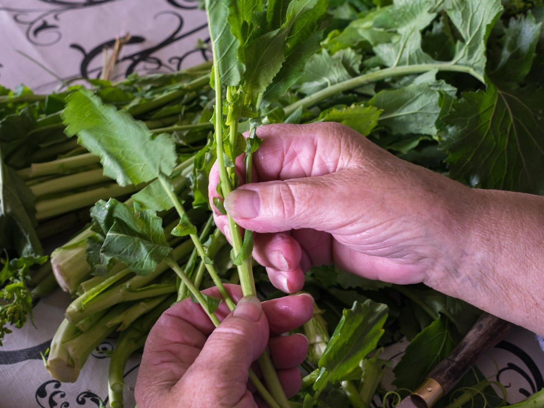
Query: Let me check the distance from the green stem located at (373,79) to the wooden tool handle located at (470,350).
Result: 19.9 centimetres.
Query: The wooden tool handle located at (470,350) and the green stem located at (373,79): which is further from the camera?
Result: The green stem.
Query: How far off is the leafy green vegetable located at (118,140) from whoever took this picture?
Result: 35.9 centimetres.
